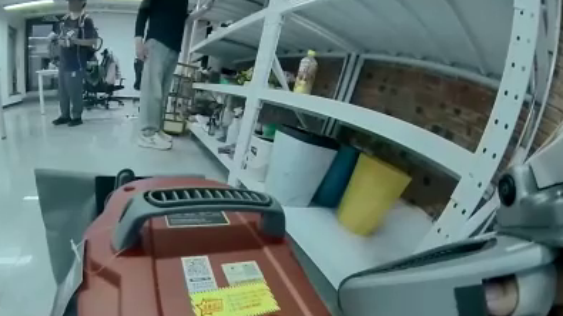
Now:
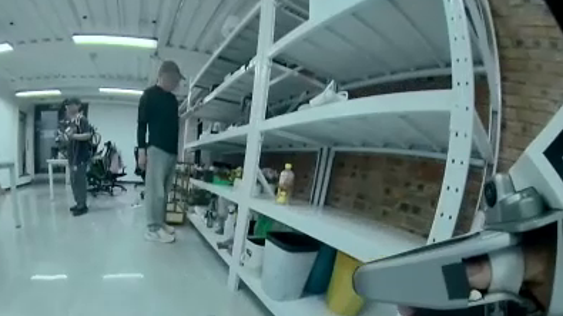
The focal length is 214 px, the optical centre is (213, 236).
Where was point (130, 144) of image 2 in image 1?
[128, 54]
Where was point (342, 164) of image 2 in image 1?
[371, 75]
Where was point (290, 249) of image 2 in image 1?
[306, 140]
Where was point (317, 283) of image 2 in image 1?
[329, 194]
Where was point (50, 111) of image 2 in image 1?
[43, 25]
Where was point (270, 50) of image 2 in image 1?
out of view
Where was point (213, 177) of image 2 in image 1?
[219, 79]
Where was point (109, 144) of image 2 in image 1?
[105, 52]
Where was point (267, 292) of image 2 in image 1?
[271, 195]
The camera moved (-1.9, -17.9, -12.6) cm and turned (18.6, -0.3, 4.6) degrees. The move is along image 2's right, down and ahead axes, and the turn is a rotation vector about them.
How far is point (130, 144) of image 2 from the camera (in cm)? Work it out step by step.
Match in image 1: (128, 54)
Lens distortion: too large to triangulate
Estimated depth ≈ 589.4 cm
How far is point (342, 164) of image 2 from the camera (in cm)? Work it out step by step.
Match in image 1: (371, 75)
Lens distortion: too large to triangulate
Estimated depth ≈ 125.4 cm
